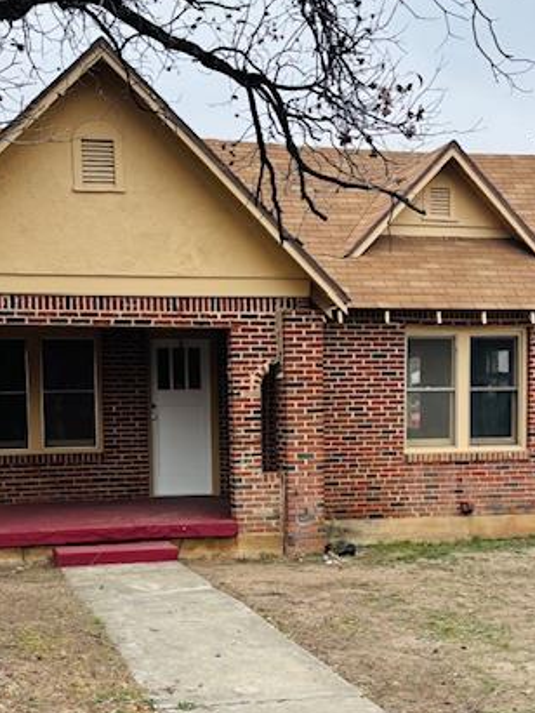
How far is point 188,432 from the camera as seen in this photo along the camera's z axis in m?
14.1

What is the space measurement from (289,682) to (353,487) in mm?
6171

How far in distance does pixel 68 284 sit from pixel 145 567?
316 cm

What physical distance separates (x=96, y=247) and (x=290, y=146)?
11.5 feet

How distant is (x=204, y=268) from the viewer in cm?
1158

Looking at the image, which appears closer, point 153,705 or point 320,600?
point 153,705

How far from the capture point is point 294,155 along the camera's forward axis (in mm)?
8464

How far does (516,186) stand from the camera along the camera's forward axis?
15.9 meters

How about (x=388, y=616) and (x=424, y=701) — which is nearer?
(x=424, y=701)

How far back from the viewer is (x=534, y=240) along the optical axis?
1403 centimetres

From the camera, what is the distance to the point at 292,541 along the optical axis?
11852 millimetres

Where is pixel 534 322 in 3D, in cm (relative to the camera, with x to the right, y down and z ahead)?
(345, -43, 1336)

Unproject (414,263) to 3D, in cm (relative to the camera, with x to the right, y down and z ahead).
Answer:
(190, -120, 1344)

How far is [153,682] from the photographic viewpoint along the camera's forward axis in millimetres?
6551

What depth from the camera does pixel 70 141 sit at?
11143 mm

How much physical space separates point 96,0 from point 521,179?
10.1 metres

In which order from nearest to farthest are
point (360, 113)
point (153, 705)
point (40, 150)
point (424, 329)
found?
point (153, 705)
point (360, 113)
point (40, 150)
point (424, 329)

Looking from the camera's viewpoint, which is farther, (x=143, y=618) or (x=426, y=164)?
(x=426, y=164)

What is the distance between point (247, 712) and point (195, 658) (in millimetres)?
1283

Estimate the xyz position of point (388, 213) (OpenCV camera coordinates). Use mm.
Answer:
(1553, -1838, 13379)

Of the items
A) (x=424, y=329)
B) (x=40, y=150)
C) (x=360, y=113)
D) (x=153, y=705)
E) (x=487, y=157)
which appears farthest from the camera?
(x=487, y=157)

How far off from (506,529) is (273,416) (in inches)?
134

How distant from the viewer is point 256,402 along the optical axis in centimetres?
1192
